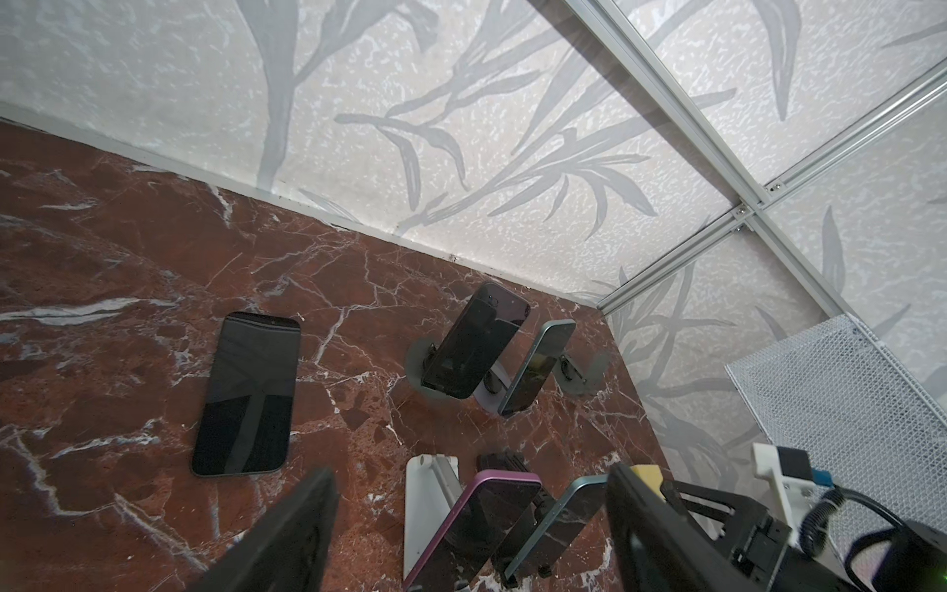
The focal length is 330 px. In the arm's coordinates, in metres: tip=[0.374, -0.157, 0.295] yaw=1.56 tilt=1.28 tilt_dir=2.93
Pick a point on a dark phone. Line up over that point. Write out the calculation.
Dark phone: pixel (248, 403)
Where the gripper would land: (265, 579)
Offset right in the image ≈ -0.061 m
Offset up in the image ≈ 0.117 m
Image right, in the arm's axes = (cos(yaw), sin(yaw)) = (cos(1.56), sin(1.56)) = (0.011, 1.000)
Image up, in the arm's axes = (-sin(yaw), cos(yaw)) = (-1.000, 0.011)
Move = offset right * image right + offset up * image up = -0.061 * (0.011, 1.000) + 0.117 * (-1.000, 0.011) = (-0.118, -0.060) m
New position = tip + move = (0.374, -0.157) + (-0.118, -0.060) = (0.256, -0.217) m
Length of the move = sqrt((-0.118)^2 + (-0.060)^2) = 0.132 m
Lined up already (within 0.02 m)? 0.132 >= 0.02, so no
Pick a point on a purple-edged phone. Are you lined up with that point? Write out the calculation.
Purple-edged phone: pixel (494, 500)
Where the gripper would land: (265, 579)
Offset right in the image ≈ 0.134 m
Offset up in the image ≈ 0.044 m
Image right, in the arm's axes = (cos(yaw), sin(yaw)) = (cos(1.56), sin(1.56)) = (0.011, 1.000)
Image up, in the arm's axes = (-sin(yaw), cos(yaw)) = (-1.000, 0.011)
Move = offset right * image right + offset up * image up = 0.134 * (0.011, 1.000) + 0.044 * (-1.000, 0.011) = (-0.043, 0.134) m
New position = tip + move = (0.374, -0.157) + (-0.043, 0.134) = (0.331, -0.023) m
Length of the move = sqrt((-0.043)^2 + 0.134^2) = 0.141 m
Lined up (within 0.02 m)? 0.141 >= 0.02, so no
